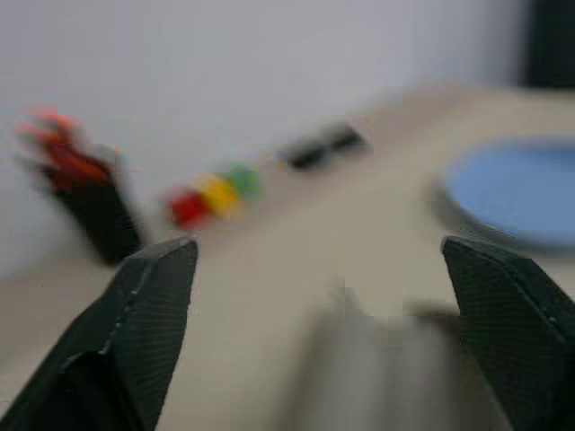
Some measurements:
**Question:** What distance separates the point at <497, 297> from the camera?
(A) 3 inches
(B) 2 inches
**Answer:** (A)

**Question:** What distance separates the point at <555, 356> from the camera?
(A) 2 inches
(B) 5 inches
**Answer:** (A)

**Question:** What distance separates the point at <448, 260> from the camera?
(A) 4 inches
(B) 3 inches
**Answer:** (A)

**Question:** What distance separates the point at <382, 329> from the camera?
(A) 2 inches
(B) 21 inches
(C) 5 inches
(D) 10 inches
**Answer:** (D)

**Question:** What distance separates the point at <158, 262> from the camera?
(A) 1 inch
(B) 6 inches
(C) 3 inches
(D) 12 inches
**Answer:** (C)

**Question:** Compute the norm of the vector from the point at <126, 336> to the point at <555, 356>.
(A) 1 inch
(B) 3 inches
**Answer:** (B)

